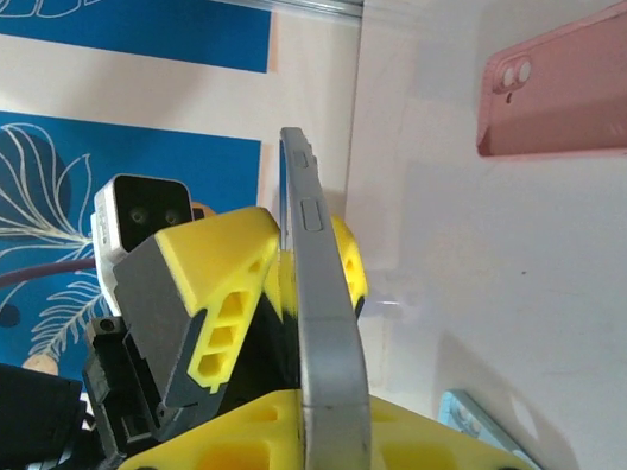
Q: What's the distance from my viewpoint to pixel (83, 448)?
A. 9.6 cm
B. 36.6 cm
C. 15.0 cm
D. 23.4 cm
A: D. 23.4 cm
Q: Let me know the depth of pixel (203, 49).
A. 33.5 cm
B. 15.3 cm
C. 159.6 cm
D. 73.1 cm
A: D. 73.1 cm
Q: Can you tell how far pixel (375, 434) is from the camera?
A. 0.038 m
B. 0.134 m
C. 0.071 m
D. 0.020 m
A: C. 0.071 m
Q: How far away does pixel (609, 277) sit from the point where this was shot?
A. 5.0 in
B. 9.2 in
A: B. 9.2 in
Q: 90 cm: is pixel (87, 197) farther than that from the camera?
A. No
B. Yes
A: A. No
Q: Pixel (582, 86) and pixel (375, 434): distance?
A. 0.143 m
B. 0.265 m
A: B. 0.265 m
